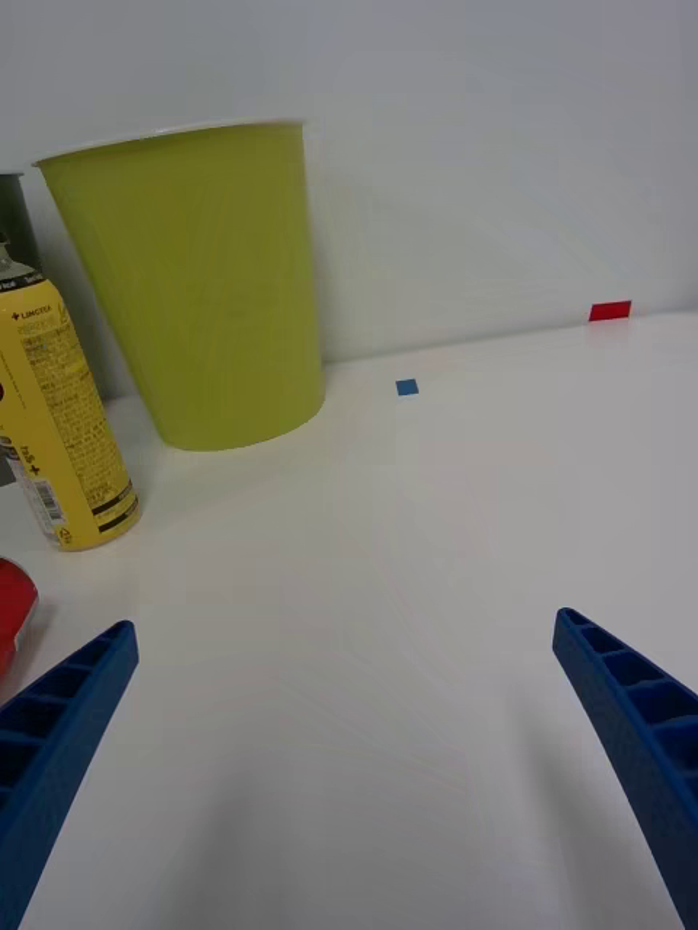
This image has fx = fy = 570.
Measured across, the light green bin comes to 16 cm.
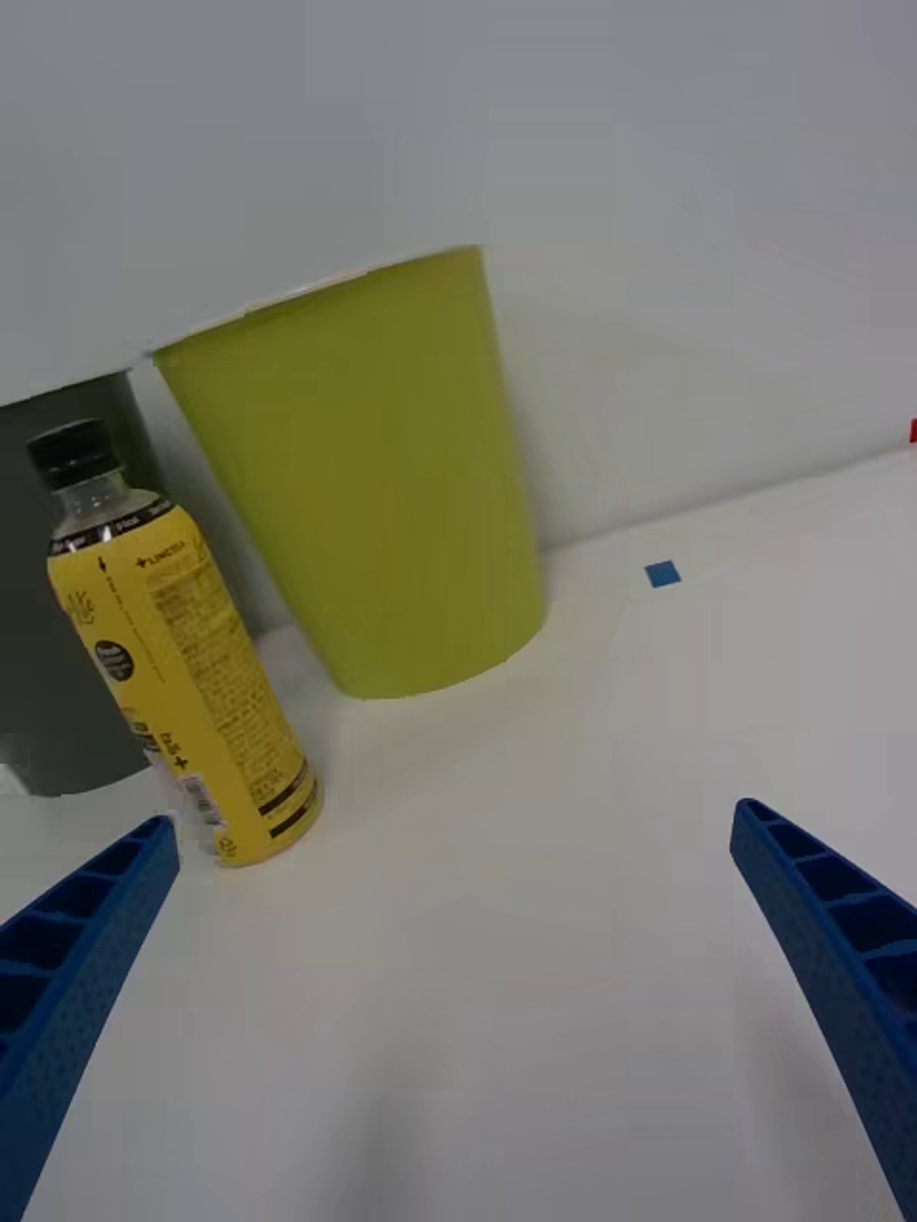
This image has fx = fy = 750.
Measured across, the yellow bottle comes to 6 cm.
